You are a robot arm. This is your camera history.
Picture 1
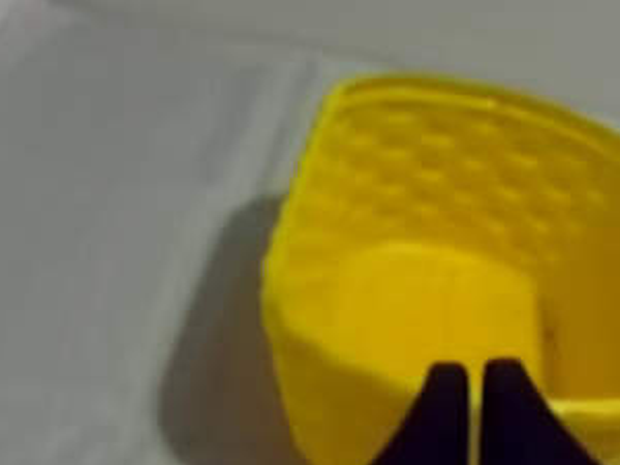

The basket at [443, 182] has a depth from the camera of 47.7 cm.
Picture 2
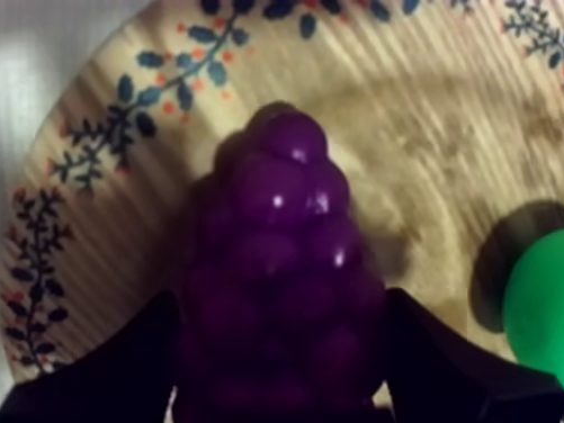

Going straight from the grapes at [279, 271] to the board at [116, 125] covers 6.5 cm.
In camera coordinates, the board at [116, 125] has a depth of 12.2 cm.
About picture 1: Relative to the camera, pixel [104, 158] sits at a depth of 53.3 cm.
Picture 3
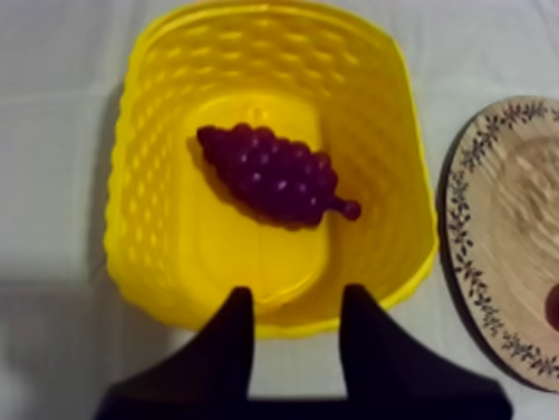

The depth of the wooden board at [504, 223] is 37.7 cm.
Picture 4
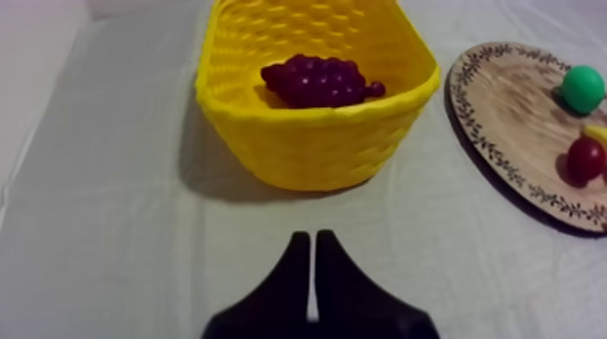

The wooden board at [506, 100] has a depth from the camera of 39.1 cm.
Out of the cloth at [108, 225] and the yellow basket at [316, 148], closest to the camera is the yellow basket.
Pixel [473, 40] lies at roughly 47.4 cm from the camera.
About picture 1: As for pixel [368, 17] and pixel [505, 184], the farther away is pixel [368, 17].
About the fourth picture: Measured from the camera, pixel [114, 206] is 31.5 cm away.
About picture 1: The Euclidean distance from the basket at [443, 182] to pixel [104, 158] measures 22.9 cm.
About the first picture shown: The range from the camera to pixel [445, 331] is 44.6 cm.
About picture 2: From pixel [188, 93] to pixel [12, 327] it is 10.6 cm.
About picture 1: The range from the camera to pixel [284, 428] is 38.1 cm.
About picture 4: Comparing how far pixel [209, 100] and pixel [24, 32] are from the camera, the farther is pixel [24, 32].
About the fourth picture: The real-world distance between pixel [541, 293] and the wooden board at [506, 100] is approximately 25.3 cm.
